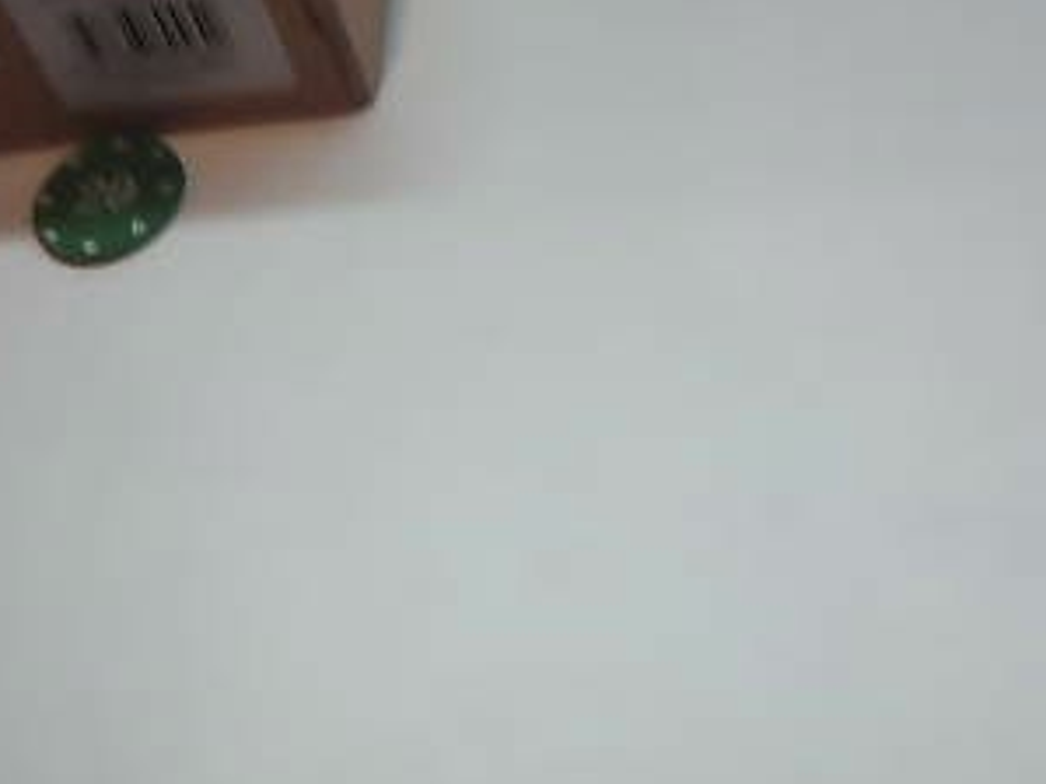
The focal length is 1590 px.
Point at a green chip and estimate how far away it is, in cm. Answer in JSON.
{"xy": [120, 187], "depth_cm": 38.2}
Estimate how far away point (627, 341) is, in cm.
32.4
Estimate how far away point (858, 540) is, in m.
0.29
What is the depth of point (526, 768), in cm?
28.4
